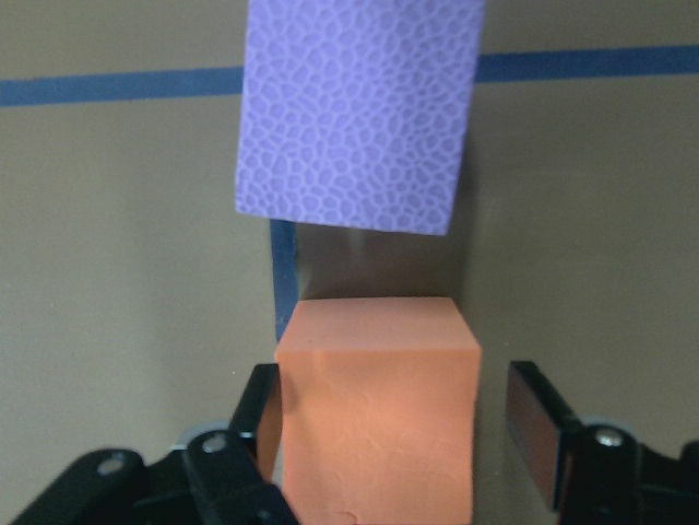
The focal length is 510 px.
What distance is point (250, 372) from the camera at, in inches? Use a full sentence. Point (250, 372) is at a depth of 8.6 inches.
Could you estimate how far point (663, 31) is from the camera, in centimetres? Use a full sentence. Along the camera's viewing axis, point (663, 31) is 18.5 centimetres out.
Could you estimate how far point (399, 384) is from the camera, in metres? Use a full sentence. The depth of point (399, 384) is 0.151 metres.
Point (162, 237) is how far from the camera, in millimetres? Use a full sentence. The depth of point (162, 237) is 207 millimetres.
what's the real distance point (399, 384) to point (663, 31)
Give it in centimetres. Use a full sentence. The Euclidean distance from point (399, 384) to point (663, 31) measures 15.9 centimetres.
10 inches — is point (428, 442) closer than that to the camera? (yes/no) Yes
